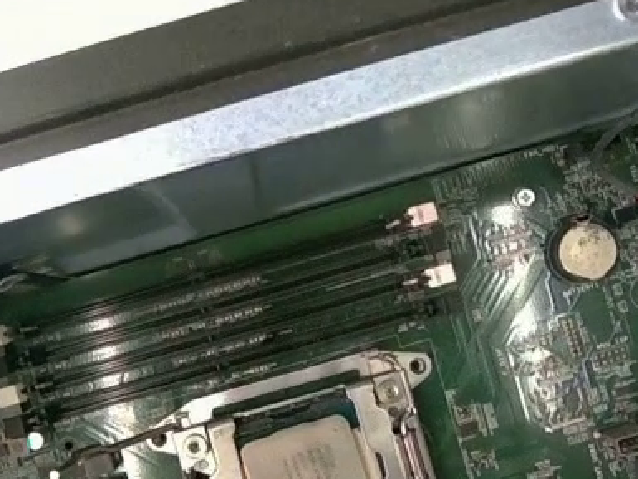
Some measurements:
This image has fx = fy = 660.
[INFO] measured depth of pixel (x=408, y=108) (cm): 9
[INFO] pixel (x=380, y=115) distance from viewpoint (cm): 9
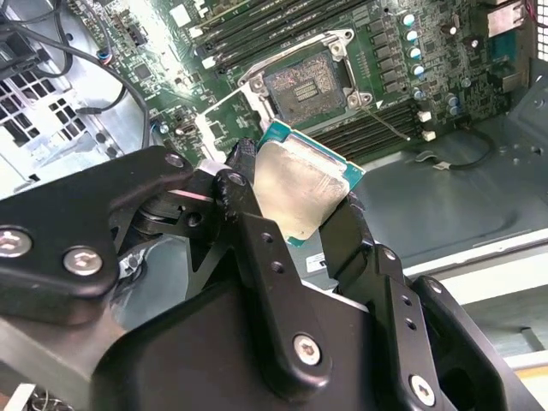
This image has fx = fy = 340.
[INFO] measured depth of pixel (x=491, y=396) (cm): 8
[INFO] pixel (x=92, y=266) distance from viewpoint (cm): 6
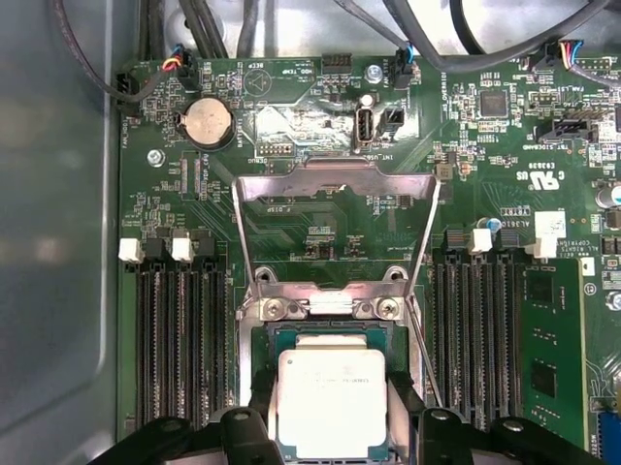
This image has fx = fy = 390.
[INFO] measured depth of pixel (x=212, y=154) (cm): 17
[INFO] pixel (x=521, y=298) distance from viewpoint (cm): 15
